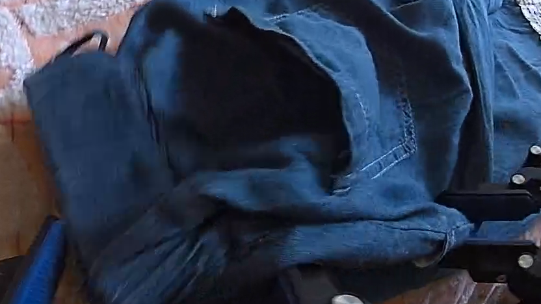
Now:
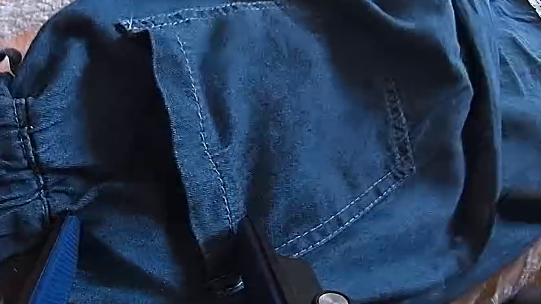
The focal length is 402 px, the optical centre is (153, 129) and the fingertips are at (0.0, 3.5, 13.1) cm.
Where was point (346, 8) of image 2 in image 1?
[368, 17]
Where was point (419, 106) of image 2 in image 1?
[425, 105]
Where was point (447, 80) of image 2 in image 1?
[450, 83]
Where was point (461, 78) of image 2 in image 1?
[463, 82]
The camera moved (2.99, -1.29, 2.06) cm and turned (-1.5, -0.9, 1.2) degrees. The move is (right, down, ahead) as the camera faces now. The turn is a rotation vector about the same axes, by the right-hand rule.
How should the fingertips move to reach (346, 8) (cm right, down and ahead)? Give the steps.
In image 1: (368, 17)
Lens distortion: too large to triangulate
Depth by eye ~ 16.7 cm
Right of the camera ~ 9.1 cm
Down from the camera ~ -5.7 cm
Offset = (right, down, depth) - fingertips = (9.1, -5.7, 16.7) - (0.0, 3.5, 13.1) = (9.1, -9.2, 3.6) cm
Between the fingers? no
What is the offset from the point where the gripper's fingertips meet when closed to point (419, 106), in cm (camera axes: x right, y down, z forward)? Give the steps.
In image 1: (425, 105)
Lens distortion: too large to triangulate
Depth by eye ~ 15.7 cm
Right of the camera ~ 12.3 cm
Down from the camera ~ -1.1 cm
Offset = (right, down, depth) - fingertips = (12.3, -1.1, 15.7) - (0.0, 3.5, 13.1) = (12.3, -4.6, 2.6) cm
Between the fingers? no
